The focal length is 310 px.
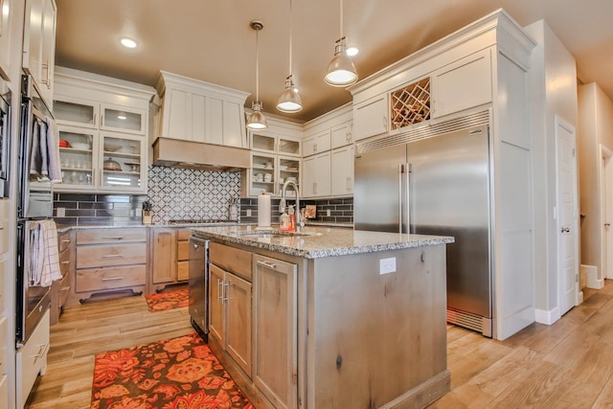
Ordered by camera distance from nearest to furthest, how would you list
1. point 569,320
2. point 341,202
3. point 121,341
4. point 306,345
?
point 306,345 < point 121,341 < point 569,320 < point 341,202

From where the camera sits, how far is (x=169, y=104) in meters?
3.98

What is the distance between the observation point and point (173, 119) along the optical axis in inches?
158

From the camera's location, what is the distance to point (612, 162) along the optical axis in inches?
184

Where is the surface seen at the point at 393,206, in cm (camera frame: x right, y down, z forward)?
(92, 2, 325)

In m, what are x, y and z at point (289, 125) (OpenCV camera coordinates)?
(-0.29, -1.37, 5.35)

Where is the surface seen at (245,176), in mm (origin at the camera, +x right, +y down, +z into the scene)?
(-973, -445, 4910)

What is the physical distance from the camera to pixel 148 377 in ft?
6.31

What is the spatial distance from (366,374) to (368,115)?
2.97 m

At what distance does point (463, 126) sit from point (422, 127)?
42 centimetres

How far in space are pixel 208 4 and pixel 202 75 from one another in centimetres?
144

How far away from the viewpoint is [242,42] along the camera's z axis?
3207mm

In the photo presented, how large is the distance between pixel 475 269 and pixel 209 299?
7.14ft

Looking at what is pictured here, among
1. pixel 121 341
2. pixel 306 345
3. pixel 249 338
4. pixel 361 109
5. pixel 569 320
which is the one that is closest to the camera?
pixel 306 345

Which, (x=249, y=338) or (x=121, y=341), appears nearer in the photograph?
(x=249, y=338)

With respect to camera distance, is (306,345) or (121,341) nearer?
(306,345)

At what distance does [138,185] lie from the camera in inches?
156

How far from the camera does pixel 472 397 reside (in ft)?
5.57

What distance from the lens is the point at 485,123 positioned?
2566 mm

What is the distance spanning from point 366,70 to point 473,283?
2787mm

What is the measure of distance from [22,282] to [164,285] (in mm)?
2565

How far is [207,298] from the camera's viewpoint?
227 cm
